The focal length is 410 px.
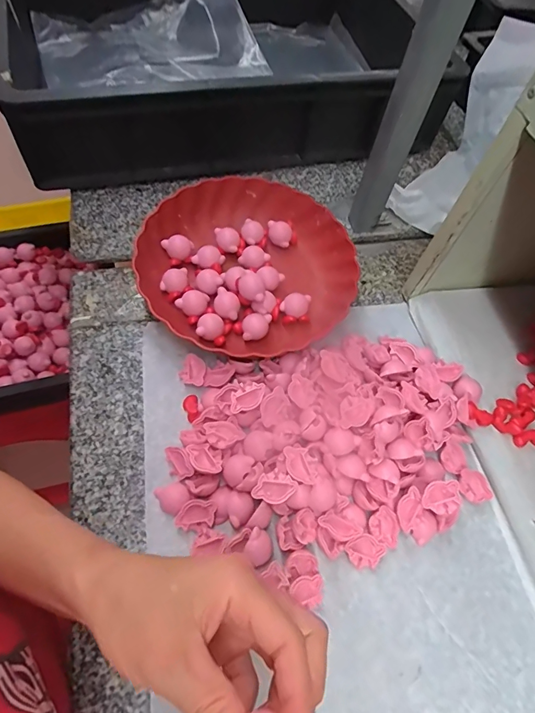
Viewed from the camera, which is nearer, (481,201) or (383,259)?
(481,201)

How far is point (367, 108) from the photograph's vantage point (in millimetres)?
571

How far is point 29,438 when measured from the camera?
2.279ft

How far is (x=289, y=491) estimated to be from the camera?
0.352 metres

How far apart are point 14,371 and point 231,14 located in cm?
67.8

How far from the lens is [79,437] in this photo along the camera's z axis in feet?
1.302

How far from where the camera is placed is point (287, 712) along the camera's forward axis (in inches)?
6.65

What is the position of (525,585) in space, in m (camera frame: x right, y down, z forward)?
(0.235, 0.208, 0.376)

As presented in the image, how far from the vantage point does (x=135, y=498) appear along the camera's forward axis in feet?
1.230

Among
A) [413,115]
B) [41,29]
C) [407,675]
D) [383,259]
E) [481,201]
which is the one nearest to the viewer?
[407,675]

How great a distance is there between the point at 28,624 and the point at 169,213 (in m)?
0.411

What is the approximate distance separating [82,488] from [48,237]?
52.7 centimetres

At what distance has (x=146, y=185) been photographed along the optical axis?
559mm

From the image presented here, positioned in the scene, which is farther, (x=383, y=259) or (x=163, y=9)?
(x=163, y=9)

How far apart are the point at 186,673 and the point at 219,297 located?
35.0 cm

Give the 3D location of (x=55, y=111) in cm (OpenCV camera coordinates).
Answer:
(-22.7, -26.3, 44.4)

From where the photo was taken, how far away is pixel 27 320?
64.6cm

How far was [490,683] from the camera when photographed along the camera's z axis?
1.096 ft

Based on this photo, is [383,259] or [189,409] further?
[383,259]

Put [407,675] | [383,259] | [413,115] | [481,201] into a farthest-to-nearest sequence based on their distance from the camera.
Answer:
[383,259] → [413,115] → [481,201] → [407,675]

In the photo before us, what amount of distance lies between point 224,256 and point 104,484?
28.3 cm

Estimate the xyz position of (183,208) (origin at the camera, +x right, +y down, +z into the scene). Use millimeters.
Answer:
(-103, -183, 508)

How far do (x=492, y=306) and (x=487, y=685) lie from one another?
0.375m
